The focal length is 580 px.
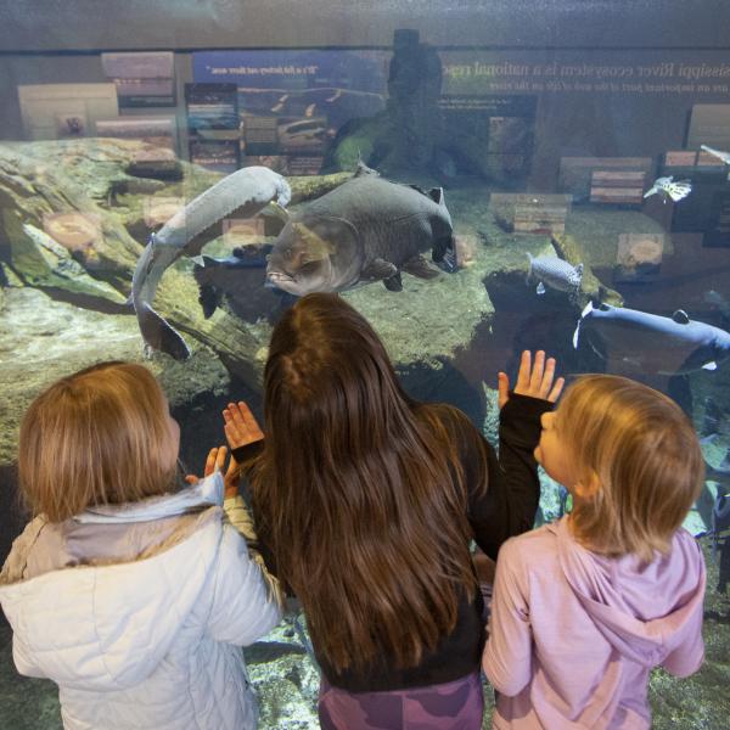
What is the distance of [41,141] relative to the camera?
2566 mm

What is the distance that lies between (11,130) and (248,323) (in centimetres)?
132

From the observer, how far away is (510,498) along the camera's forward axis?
153cm

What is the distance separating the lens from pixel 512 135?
2.57m

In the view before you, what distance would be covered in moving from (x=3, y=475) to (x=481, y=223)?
2.54 metres

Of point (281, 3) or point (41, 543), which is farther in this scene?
point (281, 3)

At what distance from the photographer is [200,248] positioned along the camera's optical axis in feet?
8.57

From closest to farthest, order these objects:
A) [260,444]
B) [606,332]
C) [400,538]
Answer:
[400,538], [260,444], [606,332]

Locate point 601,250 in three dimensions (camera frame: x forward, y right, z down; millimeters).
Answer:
(2770, 1131, -549)

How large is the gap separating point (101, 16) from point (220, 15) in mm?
501

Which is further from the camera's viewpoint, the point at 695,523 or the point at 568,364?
the point at 695,523

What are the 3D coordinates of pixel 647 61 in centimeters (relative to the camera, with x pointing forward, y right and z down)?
(250, 122, -131)

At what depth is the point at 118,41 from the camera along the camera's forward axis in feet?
8.00

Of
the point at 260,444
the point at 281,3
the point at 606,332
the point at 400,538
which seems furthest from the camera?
the point at 606,332

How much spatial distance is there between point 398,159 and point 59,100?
1.50 m

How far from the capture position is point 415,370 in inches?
115

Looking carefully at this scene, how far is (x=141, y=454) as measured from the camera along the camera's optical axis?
1329 millimetres

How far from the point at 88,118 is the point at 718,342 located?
3147 mm

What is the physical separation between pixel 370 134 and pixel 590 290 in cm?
132

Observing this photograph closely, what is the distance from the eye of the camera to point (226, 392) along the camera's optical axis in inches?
113

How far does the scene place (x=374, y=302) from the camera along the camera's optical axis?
109 inches

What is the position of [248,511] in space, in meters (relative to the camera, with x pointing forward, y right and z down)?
(1.68, -0.34, 0.43)

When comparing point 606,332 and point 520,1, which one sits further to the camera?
point 606,332
